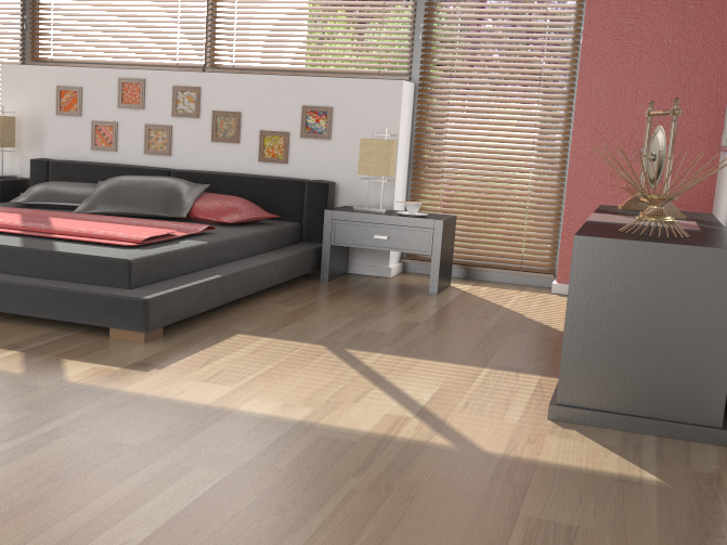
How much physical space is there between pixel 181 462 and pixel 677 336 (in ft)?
5.20

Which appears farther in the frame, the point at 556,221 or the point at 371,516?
the point at 556,221

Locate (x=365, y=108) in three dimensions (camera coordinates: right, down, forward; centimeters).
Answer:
(1, -100, 592)

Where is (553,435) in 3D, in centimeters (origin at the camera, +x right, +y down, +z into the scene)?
(58, 50, 302)

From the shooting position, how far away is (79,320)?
3.84 m

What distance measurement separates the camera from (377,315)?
15.5ft

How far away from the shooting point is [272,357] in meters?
3.74

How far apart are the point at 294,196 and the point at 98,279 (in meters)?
2.13

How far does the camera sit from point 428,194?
20.2 ft

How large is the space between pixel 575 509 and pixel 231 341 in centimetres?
189

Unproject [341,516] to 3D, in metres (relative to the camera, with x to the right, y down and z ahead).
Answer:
(-0.05, 0.57, 2.25)

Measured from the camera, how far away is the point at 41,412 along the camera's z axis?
283cm

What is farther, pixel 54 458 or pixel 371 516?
pixel 54 458

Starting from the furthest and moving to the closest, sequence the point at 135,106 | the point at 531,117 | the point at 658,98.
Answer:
the point at 135,106 > the point at 531,117 > the point at 658,98

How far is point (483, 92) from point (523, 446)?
352 cm

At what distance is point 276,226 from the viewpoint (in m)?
5.56

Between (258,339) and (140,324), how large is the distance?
0.52 metres

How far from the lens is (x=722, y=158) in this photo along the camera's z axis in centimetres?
531

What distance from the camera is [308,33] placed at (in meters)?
6.31

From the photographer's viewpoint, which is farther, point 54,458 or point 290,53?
point 290,53

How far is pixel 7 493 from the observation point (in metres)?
2.21

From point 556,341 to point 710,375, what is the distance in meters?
1.39

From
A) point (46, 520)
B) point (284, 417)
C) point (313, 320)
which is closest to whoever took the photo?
point (46, 520)
